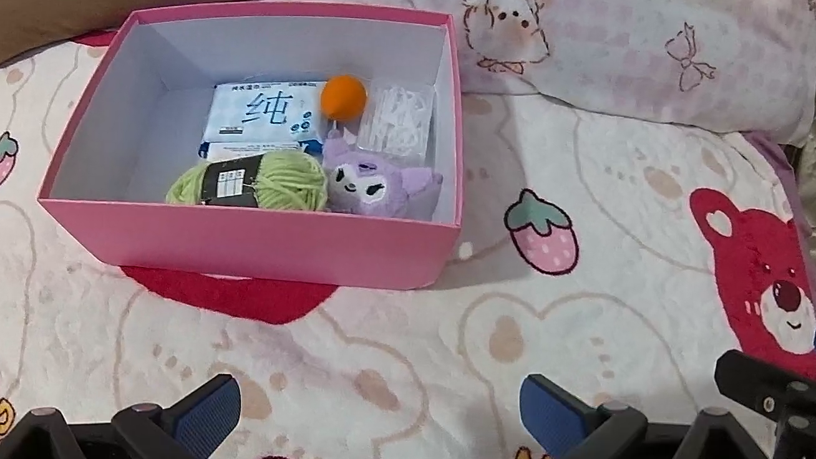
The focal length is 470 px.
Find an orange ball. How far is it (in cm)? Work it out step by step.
Position in the image: (344, 96)
Edge pixels: (321, 93), (366, 102)
Apparent size = √((366 − 321)² + (102 − 93)²) = 46 px
Physical size ≈ 3.9 cm
Distance from the camera = focal length × physical size ÷ apparent size = 470 × 3.9 ÷ 46 = 39.8 cm
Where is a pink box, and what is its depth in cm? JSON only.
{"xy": [132, 132], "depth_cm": 37.8}
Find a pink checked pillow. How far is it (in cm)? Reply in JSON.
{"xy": [652, 3], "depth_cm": 34.8}
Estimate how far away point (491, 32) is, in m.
0.387
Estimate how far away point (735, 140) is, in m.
0.431
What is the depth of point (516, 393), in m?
0.321
